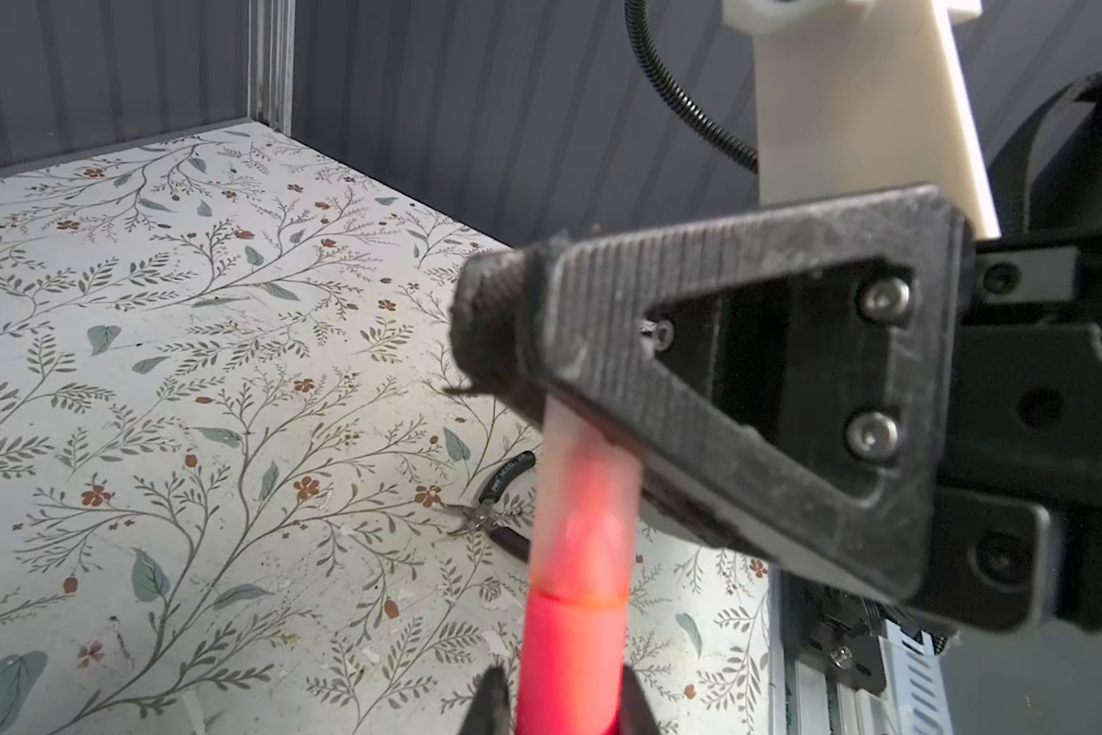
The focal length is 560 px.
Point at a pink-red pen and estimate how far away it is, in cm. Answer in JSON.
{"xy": [569, 646], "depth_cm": 6.9}
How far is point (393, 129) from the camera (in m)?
0.731
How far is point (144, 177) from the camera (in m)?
0.541
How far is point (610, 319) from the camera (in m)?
0.064
